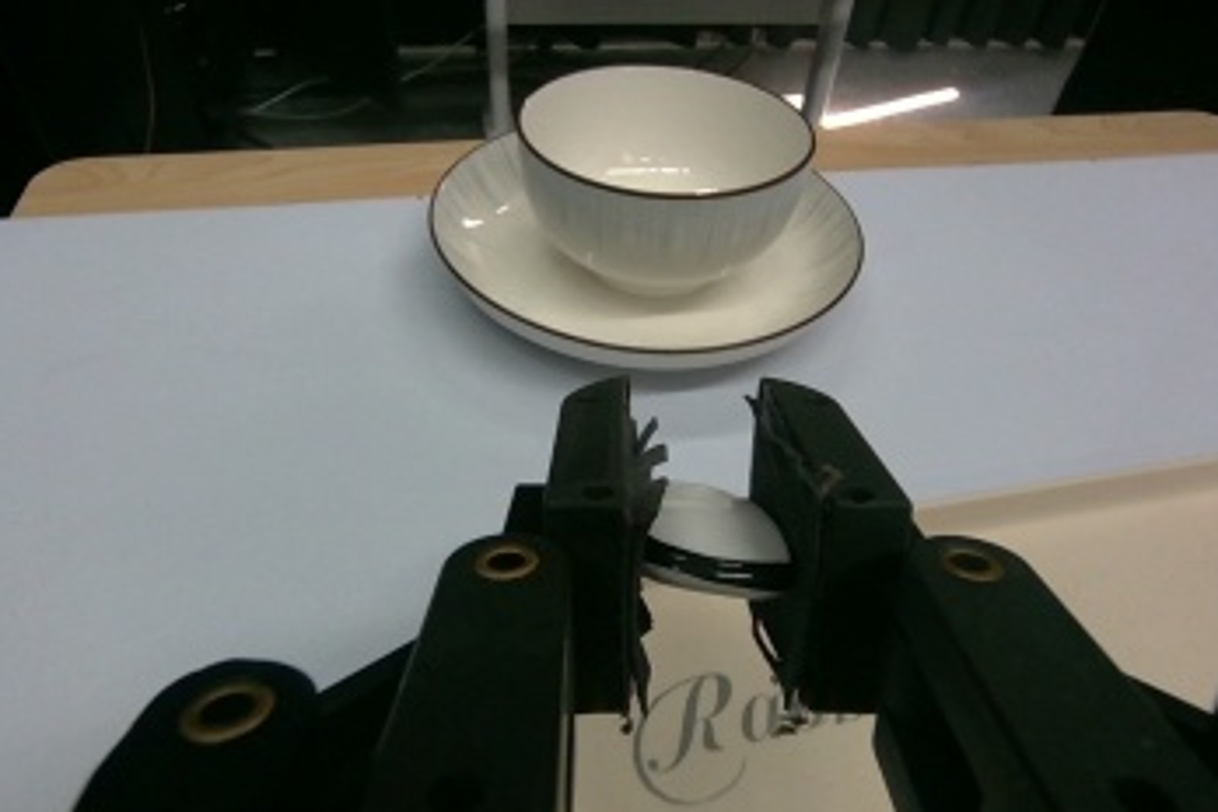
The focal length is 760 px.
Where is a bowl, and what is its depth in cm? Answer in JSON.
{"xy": [666, 152], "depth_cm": 33.9}
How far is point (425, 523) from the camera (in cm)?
24.4
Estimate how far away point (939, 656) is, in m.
0.065
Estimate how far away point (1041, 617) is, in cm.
6.5
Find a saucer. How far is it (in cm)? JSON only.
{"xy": [722, 323], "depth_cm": 31.4}
